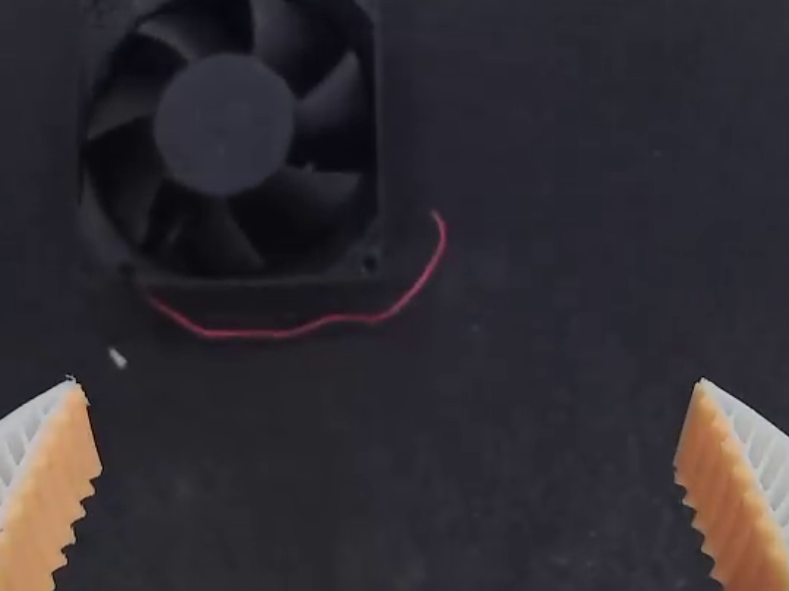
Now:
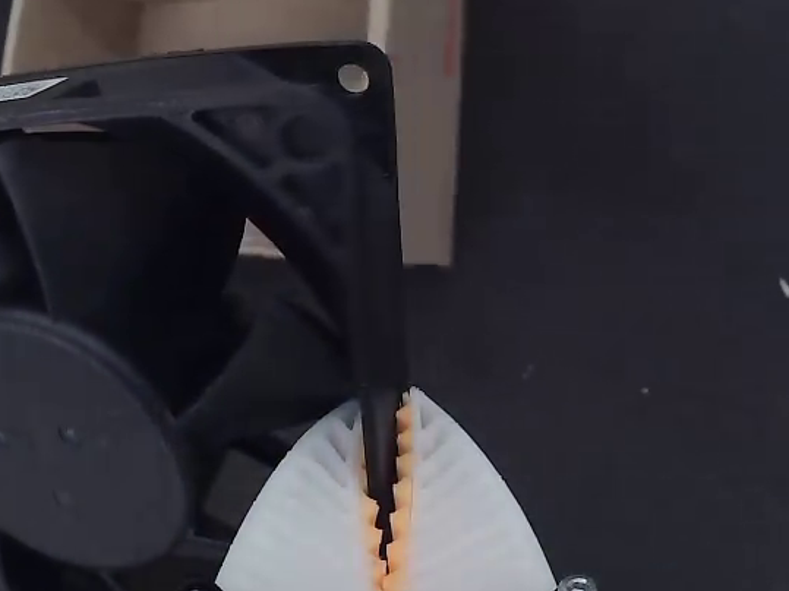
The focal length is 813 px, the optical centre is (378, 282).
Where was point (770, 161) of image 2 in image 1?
[75, 219]
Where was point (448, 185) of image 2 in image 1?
out of view
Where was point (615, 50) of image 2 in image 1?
out of view
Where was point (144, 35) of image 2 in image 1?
out of view
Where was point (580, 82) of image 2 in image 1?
out of view
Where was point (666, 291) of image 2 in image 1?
out of view
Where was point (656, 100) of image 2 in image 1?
out of view
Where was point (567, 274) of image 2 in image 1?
out of view
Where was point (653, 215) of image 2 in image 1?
out of view
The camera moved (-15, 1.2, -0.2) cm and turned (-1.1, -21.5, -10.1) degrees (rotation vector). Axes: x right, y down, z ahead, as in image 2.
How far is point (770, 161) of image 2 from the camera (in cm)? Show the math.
Match in image 1: (75, 219)
Lens distortion: too large to triangulate
Depth ≈ 27.8 cm
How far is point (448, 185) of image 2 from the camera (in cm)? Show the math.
Match in image 1: out of view, so can't triangulate
Depth ≈ 31.4 cm
